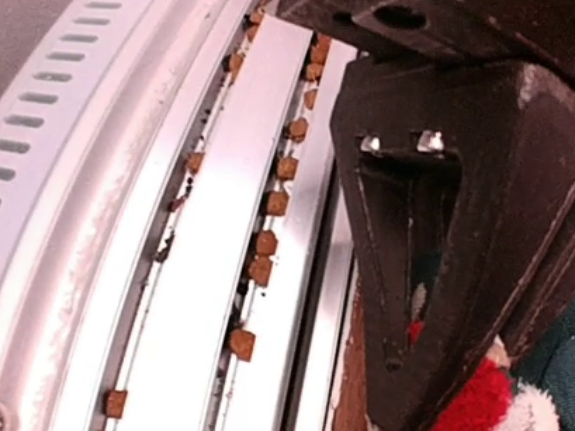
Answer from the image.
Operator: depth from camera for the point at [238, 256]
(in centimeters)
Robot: 13.5 centimeters.
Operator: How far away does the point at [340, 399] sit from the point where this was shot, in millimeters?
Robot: 116 millimeters.
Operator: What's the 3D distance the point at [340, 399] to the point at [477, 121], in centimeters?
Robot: 7.9 centimeters.
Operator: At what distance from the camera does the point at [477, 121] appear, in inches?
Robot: 2.9 inches.
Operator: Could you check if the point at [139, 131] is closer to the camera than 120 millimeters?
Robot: No.
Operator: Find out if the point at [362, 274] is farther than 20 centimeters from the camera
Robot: No.
